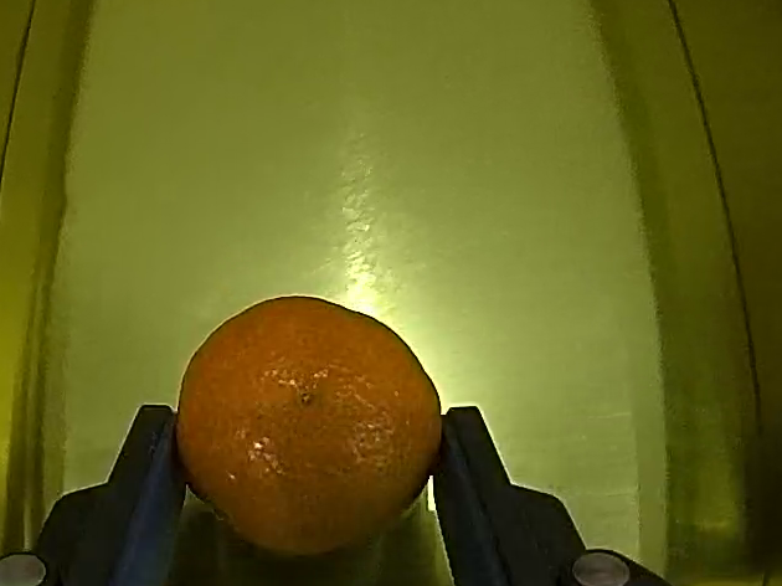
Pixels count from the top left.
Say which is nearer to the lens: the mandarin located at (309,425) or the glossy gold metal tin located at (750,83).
The mandarin is closest.
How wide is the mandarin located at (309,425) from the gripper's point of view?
It's about 3.8 centimeters across.
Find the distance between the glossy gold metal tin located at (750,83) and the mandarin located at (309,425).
Straight line: 13.3 centimeters.
